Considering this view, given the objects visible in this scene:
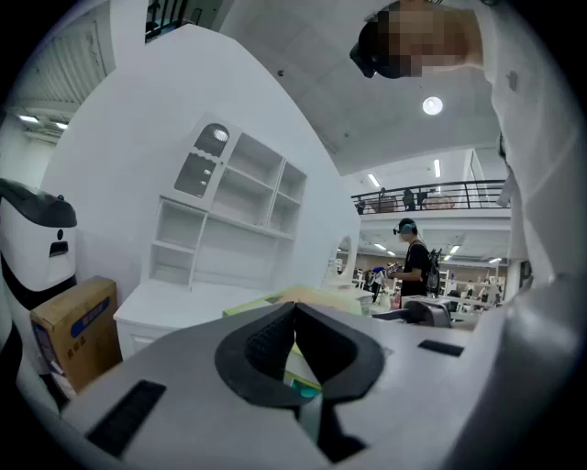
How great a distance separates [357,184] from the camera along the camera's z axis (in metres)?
6.204

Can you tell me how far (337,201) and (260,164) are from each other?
1300 mm

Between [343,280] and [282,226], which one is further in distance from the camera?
[343,280]

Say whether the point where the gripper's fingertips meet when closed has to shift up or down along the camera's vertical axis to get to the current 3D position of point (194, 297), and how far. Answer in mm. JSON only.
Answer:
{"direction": "down", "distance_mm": 306}

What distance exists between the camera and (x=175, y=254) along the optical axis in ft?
2.670

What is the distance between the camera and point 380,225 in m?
4.289

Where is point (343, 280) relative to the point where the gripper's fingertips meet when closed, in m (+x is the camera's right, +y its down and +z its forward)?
(0.813, 0.702, 2.042)

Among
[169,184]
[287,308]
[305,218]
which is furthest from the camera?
[305,218]

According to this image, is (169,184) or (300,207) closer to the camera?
(169,184)

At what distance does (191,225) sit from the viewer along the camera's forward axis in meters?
0.879

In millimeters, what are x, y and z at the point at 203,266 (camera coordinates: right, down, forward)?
(-695, 246, 941)

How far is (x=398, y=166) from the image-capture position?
4.504 m

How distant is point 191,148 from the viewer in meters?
0.652

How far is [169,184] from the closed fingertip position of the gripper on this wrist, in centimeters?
92.0

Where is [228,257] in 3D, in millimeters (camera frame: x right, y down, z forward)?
(-535, 188, 1075)

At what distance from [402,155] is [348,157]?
2187 mm

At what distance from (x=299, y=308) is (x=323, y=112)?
5.762 metres

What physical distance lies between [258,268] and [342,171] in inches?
239.94

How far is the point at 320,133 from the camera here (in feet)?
15.569

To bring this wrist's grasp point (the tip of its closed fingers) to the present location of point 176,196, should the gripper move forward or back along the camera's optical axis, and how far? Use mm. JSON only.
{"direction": "forward", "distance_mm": 520}

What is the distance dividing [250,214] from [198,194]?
51.6cm

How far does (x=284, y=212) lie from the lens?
53.66 inches

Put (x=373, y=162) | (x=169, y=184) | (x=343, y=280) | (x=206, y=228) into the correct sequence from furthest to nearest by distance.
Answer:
(x=373, y=162) > (x=343, y=280) > (x=206, y=228) > (x=169, y=184)

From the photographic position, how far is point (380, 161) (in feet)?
15.306

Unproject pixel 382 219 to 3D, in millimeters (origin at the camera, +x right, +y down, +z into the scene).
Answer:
(2946, -493, 4108)

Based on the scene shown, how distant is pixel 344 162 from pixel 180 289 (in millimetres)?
6729

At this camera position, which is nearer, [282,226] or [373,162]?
[282,226]
